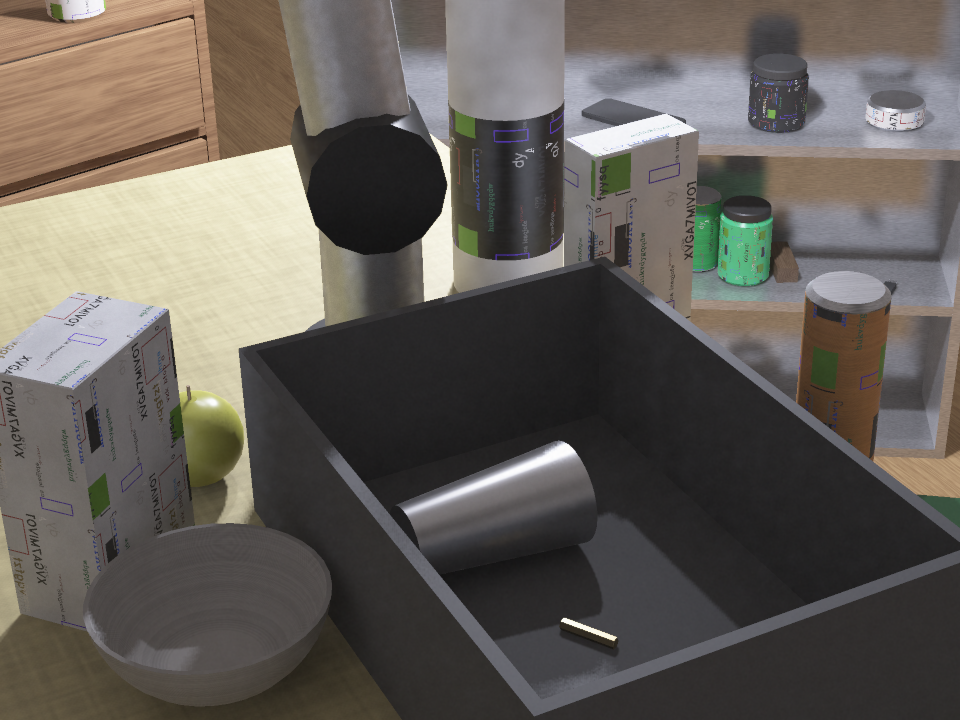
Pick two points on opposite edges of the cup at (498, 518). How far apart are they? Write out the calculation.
Real span ≈ 5.5 cm
Edges: (479, 471), (514, 557)
Span in pixels = sqrt((514 - 479)^2 + (557 - 471)^2) = 93 px
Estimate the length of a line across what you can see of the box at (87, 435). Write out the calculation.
Real span ≈ 15.9 cm
Edges: (71, 296), (103, 567)
Span in pixels = sqrt((103 - 71)^2 + (567 - 296)^2) = 273 px
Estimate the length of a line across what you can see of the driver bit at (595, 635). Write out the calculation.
Real span ≈ 3.6 cm
Edges: (560, 622), (617, 644)
Span in pixels = sqrt((617 - 560)^2 + (644 - 622)^2) = 61 px
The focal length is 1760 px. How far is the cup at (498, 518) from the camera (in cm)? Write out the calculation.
Depth = focal length * real span / span in pixels = 1760 * 5.5 / 93 = 104.1 cm
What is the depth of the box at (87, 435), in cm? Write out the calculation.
Depth = focal length * real span / span in pixels = 1760 * 15.9 / 273 = 102.5 cm
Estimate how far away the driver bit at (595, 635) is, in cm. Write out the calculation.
Depth = focal length * real span / span in pixels = 1760 * 3.6 / 61 = 103.9 cm
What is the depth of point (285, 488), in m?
1.06
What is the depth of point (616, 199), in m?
1.20
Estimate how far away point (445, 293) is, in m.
1.39
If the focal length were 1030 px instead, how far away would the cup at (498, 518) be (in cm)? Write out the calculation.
Depth = focal length * real span / span in pixels = 1030 * 5.5 / 93 = 60.9 cm
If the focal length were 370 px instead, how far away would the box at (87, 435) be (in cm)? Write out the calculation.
Depth = focal length * real span / span in pixels = 370 * 15.9 / 273 = 21.5 cm
